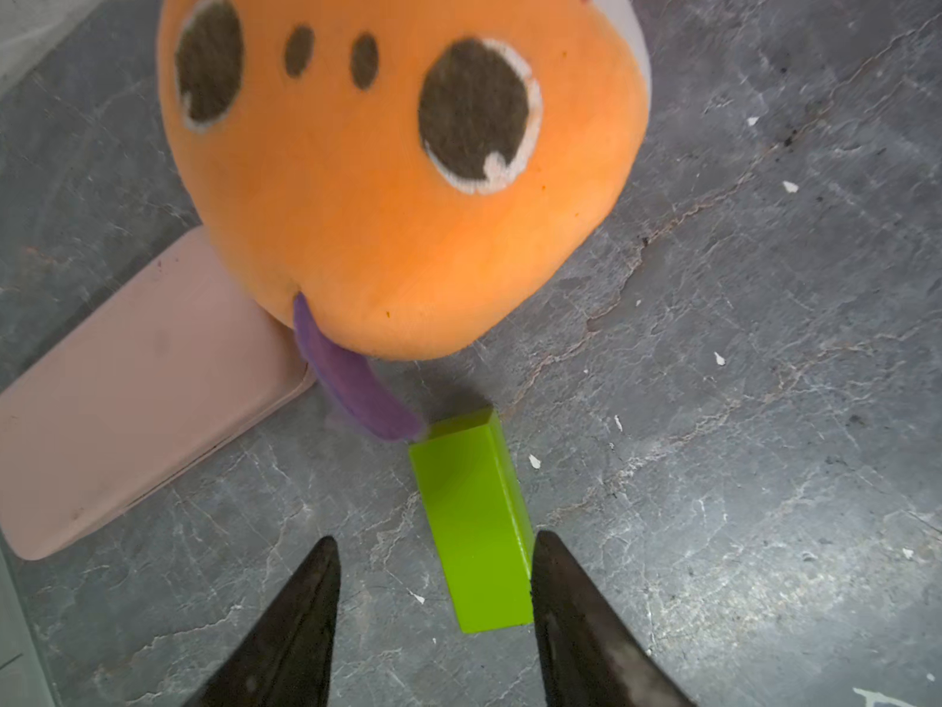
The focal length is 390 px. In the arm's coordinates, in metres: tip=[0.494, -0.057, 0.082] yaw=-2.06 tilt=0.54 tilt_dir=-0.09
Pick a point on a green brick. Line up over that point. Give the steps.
Green brick: at (466, 527)
Where the gripper would land: (457, 510)
Error right in the image ≈ 0.002 m
Error up in the image ≈ -0.004 m
Image right, in the arm's axes = (cos(yaw), sin(yaw)) = (cos(-2.06), sin(-2.06)) = (-0.470, -0.883)
Image up, in the arm's axes = (-sin(yaw), cos(yaw)) = (0.883, -0.470)
Move = error right * image right + error up * image up = 0.002 * (-0.470, -0.883) + (-0.004) * (0.883, -0.470) = (-0.004, 0.000) m
Target = tip + move = (0.494, -0.057) + (-0.004, 0.000) = (0.490, -0.057) m
Distance to move = sqrt((-0.004)^2 + 0.000^2) = 0.004 m
Already lined up (within 0.02 m)? 0.004 < 0.02, so yes
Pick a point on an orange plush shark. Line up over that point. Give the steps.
Orange plush shark: at (398, 182)
Where the gripper would land: (457, 510)
Error right in the image ≈ -0.002 m
Error up in the image ≈ 0.077 m
Image right, in the arm's axes = (cos(yaw), sin(yaw)) = (cos(-2.06), sin(-2.06)) = (-0.470, -0.883)
Image up, in the arm's axes = (-sin(yaw), cos(yaw)) = (0.883, -0.470)
Move = error right * image right + error up * image up = -0.002 * (-0.470, -0.883) + 0.077 * (0.883, -0.470) = (0.069, -0.034) m
Target = tip + move = (0.494, -0.057) + (0.069, -0.034) = (0.563, -0.091) m
Distance to move = sqrt(0.069^2 + (-0.034)^2) = 0.077 m
Already lined up (within 0.02 m)? 0.077 >= 0.02, so no
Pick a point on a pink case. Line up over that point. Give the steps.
Pink case: at (135, 392)
Where the gripper would land: (457, 510)
Error right in the image ≈ -0.127 m
Error up in the image ≈ 0.033 m
Image right, in the arm's axes = (cos(yaw), sin(yaw)) = (cos(-2.06), sin(-2.06)) = (-0.470, -0.883)
Image up, in the arm's axes = (-sin(yaw), cos(yaw)) = (0.883, -0.470)
Move = error right * image right + error up * image up = -0.127 * (-0.470, -0.883) + 0.033 * (0.883, -0.470) = (0.089, 0.097) m
Target = tip + move = (0.494, -0.057) + (0.089, 0.097) = (0.583, 0.040) m
Distance to move = sqrt(0.089^2 + 0.097^2) = 0.132 m
Already lined up (within 0.02 m)? 0.132 >= 0.02, so no
